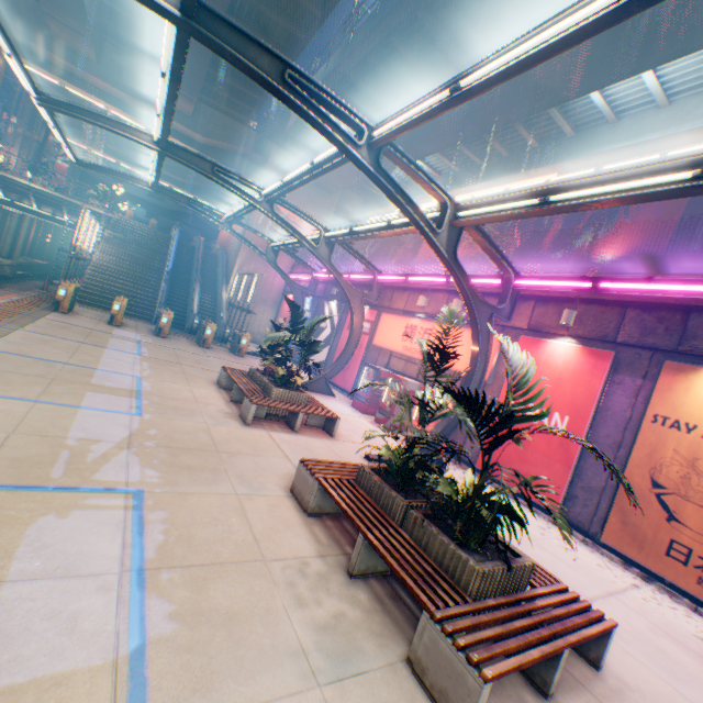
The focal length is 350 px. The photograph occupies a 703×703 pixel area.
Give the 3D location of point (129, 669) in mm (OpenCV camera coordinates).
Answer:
(-1652, 2362, 2611)

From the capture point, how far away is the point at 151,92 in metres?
22.8

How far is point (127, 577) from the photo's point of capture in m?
3.38

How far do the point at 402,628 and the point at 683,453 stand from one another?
720cm

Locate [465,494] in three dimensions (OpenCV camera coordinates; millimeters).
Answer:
(1510, 1904, 4668)

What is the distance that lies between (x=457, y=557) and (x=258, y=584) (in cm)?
225

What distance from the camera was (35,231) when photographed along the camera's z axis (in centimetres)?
4250

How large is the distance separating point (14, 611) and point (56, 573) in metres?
0.43

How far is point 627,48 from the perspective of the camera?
10711mm

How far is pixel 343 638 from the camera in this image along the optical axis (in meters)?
3.49

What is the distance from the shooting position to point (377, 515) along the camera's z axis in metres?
4.90

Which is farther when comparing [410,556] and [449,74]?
[449,74]

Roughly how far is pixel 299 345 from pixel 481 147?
1736 cm

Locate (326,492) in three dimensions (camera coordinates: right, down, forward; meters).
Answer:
(-0.39, 2.25, 5.61)

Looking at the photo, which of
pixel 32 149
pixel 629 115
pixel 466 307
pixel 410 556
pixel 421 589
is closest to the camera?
pixel 421 589

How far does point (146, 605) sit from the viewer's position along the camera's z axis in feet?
10.3

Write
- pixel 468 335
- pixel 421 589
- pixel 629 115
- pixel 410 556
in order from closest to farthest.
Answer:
pixel 421 589 → pixel 410 556 → pixel 468 335 → pixel 629 115

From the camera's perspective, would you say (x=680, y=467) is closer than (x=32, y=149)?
Yes

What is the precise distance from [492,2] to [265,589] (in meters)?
18.0

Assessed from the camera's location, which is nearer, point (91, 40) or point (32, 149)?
point (91, 40)

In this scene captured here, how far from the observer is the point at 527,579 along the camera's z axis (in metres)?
4.42

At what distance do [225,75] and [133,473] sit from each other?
24.6m

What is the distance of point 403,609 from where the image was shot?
417 cm
